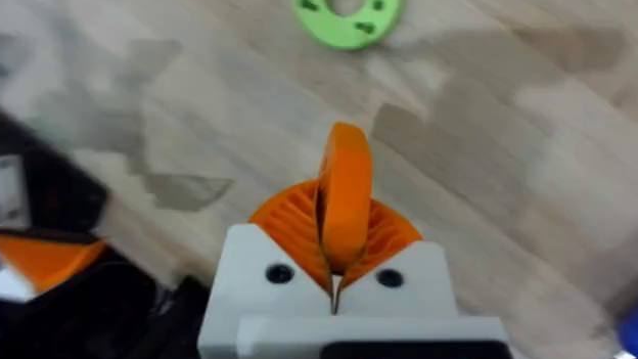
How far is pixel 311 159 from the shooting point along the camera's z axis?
373 mm

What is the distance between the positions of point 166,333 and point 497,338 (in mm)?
349

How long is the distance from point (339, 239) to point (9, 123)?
47.9 cm

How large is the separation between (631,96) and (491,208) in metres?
0.139

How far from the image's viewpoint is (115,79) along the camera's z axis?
1.320ft

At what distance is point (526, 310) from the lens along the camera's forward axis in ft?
1.176

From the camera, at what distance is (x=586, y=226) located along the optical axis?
1.073 ft

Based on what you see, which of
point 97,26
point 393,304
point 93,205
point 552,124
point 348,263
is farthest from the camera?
point 93,205

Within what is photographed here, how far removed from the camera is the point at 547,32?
0.297 metres

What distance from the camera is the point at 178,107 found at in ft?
1.293

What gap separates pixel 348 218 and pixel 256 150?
0.782 feet

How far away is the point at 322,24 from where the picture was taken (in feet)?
1.041

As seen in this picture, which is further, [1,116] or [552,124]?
[1,116]

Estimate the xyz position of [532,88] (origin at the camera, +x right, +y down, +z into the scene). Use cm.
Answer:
(17.9, -7.7, 31.0)

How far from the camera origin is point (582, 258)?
0.334m

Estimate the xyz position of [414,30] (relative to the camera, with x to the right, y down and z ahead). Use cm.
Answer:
(8.2, -12.9, 32.0)

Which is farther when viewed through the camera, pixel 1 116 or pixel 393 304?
pixel 1 116

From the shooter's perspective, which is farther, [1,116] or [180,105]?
[1,116]

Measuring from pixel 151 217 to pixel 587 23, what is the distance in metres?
0.467

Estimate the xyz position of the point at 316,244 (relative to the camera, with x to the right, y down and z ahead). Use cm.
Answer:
(-0.1, 2.9, 16.6)

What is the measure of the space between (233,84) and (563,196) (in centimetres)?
32.3

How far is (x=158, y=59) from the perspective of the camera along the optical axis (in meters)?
0.384

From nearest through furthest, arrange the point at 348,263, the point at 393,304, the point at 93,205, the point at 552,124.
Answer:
the point at 393,304, the point at 348,263, the point at 552,124, the point at 93,205
